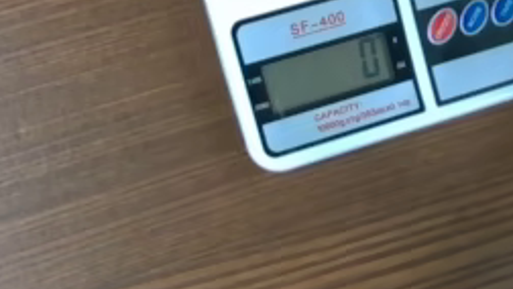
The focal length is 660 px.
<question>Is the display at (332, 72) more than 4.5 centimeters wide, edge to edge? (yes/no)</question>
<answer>No</answer>
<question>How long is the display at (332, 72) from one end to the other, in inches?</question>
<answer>2.0 inches</answer>
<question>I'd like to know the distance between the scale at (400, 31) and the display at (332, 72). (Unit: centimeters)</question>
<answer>3.2 centimeters</answer>
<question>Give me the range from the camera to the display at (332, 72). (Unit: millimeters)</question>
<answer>262 millimeters</answer>
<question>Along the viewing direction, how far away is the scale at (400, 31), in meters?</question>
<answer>0.266 meters</answer>
